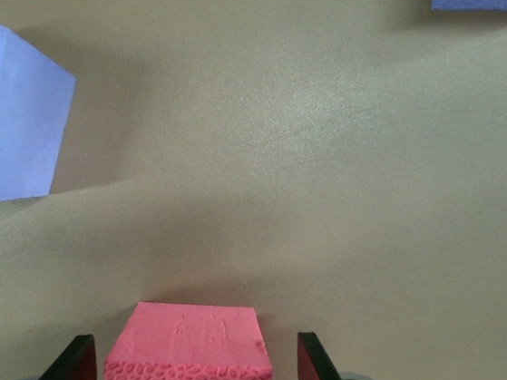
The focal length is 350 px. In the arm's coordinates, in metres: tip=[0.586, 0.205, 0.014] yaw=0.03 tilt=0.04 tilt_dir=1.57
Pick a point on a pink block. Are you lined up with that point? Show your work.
Pink block: at (188, 365)
Going straight down, the gripper lands at: (196, 340)
Error right in the image ≈ -0.001 m
Error up in the image ≈ 0.010 m, ignoring height (the point only appears below the landing spot because of the viewpoint)
Image right, in the arm's axes = (cos(yaw), sin(yaw)) = (cos(0.03), sin(0.03)) = (1.000, 0.030)
Image up, in the arm's axes = (-sin(yaw), cos(yaw)) = (-0.030, 1.000)
Move = error right × image right + error up × image up = -0.001 × (1.000, 0.030) + 0.010 × (-0.030, 1.000) = (-0.001, 0.010) m
Goal = tip + move = (0.586, 0.205) + (-0.001, 0.010) = (0.585, 0.215) m
Distance to move = √((-0.001)² + 0.010²) = 0.010 m
Lined up (within 0.02 m)? 0.010 < 0.02, so yes
